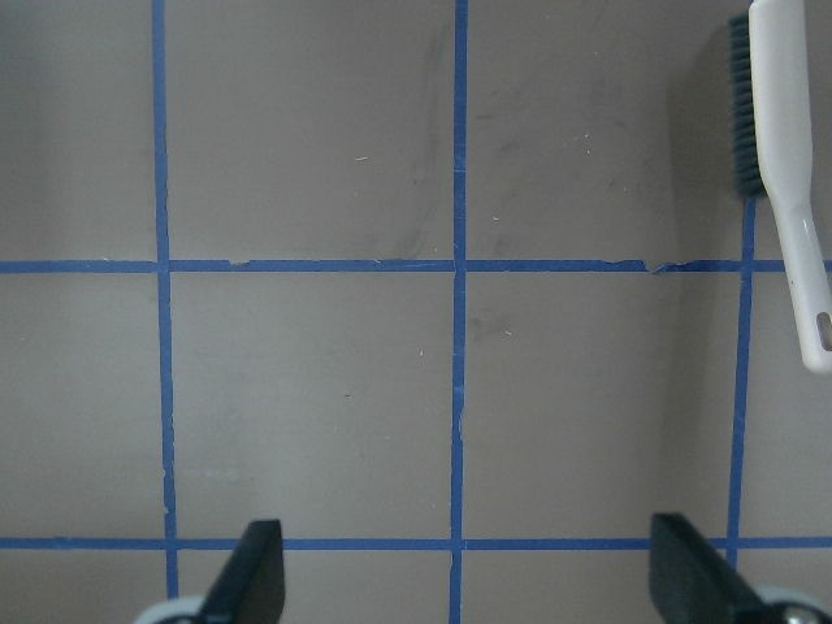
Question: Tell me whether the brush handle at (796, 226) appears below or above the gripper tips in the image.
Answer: The brush handle at (796, 226) appears above the gripper tips in the image.

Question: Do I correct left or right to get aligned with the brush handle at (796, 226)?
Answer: Right for the brush handle at (796, 226).

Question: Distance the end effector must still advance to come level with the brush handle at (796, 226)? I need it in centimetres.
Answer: About 29 cm along the axis.

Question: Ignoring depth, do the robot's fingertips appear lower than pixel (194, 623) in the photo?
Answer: No.

